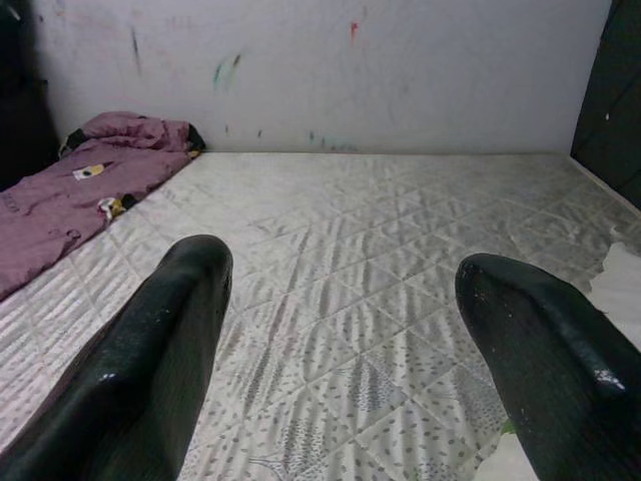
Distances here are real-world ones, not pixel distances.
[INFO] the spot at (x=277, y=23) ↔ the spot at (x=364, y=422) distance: 1.19 m
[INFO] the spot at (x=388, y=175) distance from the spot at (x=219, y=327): 1.15 m
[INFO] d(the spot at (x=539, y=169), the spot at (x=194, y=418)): 1.33 m
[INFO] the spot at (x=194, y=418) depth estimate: 0.08 m
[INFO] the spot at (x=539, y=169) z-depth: 1.20 m
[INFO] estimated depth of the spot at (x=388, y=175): 1.21 m
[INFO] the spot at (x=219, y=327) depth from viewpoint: 0.10 m
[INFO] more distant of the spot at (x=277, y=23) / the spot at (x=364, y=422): The spot at (x=277, y=23)
